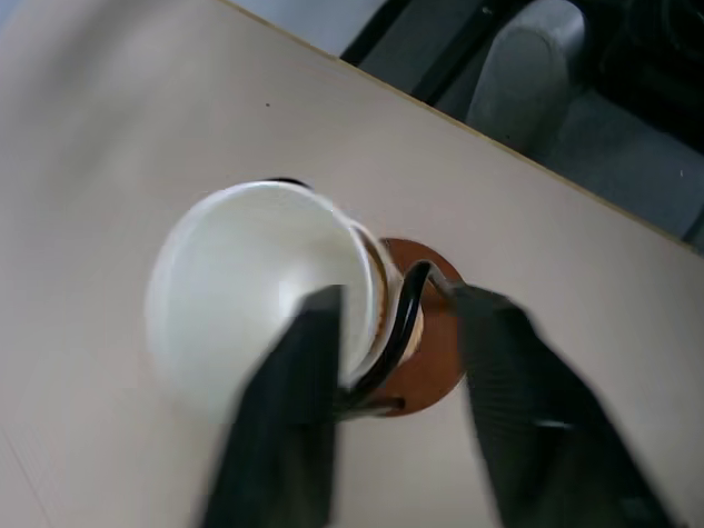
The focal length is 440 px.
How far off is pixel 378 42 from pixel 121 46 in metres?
0.694

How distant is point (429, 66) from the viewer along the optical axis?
2.800 feet

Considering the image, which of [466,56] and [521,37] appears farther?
[466,56]

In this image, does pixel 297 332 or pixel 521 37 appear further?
pixel 521 37

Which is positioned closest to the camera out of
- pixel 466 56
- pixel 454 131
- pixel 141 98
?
pixel 454 131

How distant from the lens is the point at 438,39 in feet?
2.999

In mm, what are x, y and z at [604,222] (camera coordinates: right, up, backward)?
(132, 21, -227)

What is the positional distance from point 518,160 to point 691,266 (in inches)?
3.93

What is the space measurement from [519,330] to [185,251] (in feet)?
0.334

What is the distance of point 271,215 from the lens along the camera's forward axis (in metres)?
0.139

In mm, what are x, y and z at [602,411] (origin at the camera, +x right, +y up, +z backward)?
(40, -24, -69)

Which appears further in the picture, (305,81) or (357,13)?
(357,13)

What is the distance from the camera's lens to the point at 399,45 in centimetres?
94.0

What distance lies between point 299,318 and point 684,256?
0.710ft

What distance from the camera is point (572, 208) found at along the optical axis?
9.20 inches

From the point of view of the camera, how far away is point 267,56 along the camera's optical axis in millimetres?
328

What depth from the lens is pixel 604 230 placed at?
0.226 m

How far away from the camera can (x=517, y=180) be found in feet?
0.809

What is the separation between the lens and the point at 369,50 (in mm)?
956

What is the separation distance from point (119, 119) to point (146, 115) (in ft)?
0.091

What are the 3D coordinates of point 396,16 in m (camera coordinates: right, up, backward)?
(0.097, 0.540, -0.946)

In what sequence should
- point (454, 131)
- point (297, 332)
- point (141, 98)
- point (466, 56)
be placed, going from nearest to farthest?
point (297, 332) < point (454, 131) < point (141, 98) < point (466, 56)
